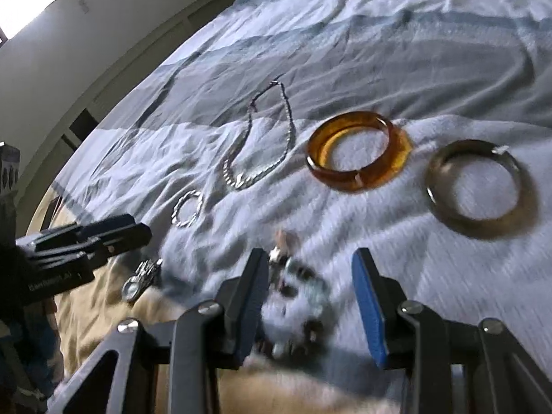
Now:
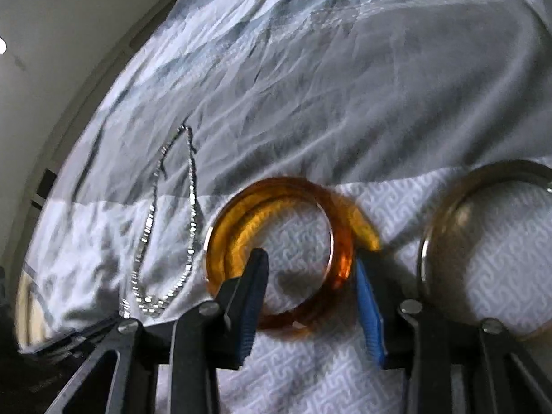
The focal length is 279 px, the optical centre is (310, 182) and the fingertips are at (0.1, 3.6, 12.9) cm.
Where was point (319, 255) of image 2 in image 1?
[375, 149]
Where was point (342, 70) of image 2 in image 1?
[401, 67]
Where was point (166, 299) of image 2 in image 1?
[256, 176]
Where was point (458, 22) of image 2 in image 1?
[476, 54]
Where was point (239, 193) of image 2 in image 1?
[332, 118]
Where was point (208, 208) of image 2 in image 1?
[301, 126]
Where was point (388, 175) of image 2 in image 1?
[420, 116]
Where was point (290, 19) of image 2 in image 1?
[364, 30]
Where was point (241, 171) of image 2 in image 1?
[330, 108]
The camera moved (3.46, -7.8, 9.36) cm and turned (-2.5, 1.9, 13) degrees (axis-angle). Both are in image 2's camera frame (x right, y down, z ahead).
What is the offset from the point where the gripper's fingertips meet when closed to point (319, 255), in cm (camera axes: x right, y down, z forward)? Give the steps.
In image 1: (375, 149)
Lens distortion: small
Without the rotation = (375, 149) rotated by (2.5, -1.9, -13) degrees = (355, 124)
Parallax in y = 124 - 255 = -131 px
Pixels from centre = 124 - 182 = -58 px
Depth = (focal length * move down - pixels from centre * move ahead) / parallax = (279 * (-7.8) - (-58) * 9.36) / (-131) = (-2176.2 - (-542.88)) / (-131) = -1633.32 / (-131) = 12.5 cm
Right of the camera = (x - centre x) * depth / focal length = (319 - 310) * 12.5 / 279 = 0.4 cm
Down from the camera = (y - centre y) * depth / focal length = (255 - 182) * 12.5 / 279 = 3.3 cm
From the fingertips = (right, down, depth) - fingertips = (0.4, 3.3, 12.5) - (0.1, 3.6, 12.9) = (0.3, -0.3, -0.4) cm
Would the fingertips close on that exact spot? yes
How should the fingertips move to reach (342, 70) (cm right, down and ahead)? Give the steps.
In image 1: (401, 67)
Lens distortion: too large to triangulate
Depth: about 17.0 cm
Right of the camera: about 2.1 cm
Down from the camera: about -7.3 cm
From the fingertips = (right, down, depth) - fingertips = (2.1, -7.3, 17.0) - (0.1, 3.6, 12.9) = (2.0, -10.9, 4.1) cm
Would the fingertips close on that exact spot? no
